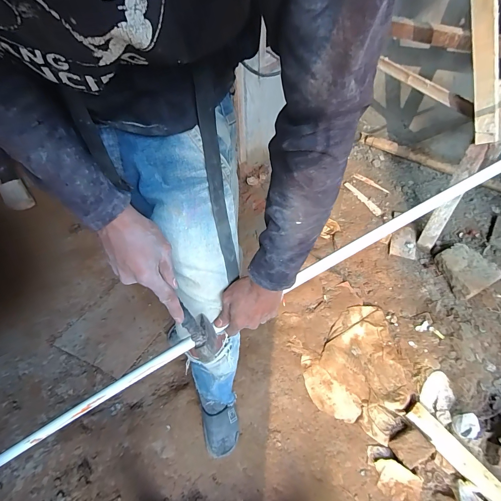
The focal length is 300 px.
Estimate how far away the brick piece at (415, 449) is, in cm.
89.0
